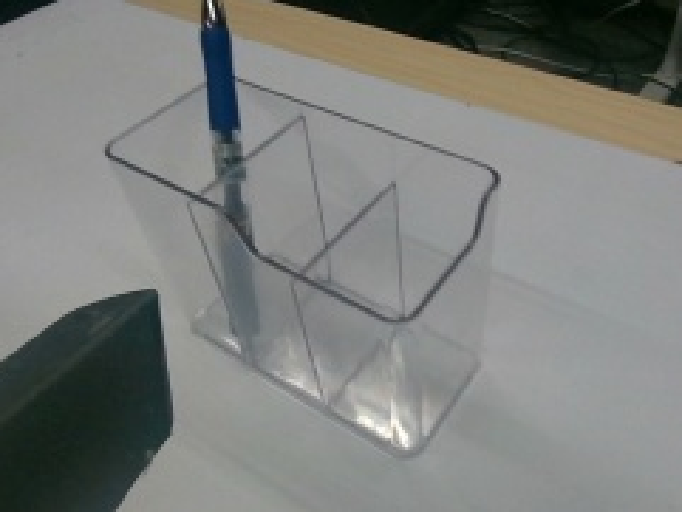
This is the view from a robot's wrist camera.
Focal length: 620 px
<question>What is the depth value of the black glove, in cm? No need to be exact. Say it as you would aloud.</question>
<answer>No black glove visible</answer>
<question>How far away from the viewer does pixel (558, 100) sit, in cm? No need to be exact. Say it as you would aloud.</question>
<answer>Forty-three centimetres</answer>
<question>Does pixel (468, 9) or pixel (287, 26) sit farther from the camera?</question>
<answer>Pixel (468, 9)</answer>
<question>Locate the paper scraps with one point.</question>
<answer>No paper scraps in this image</answer>
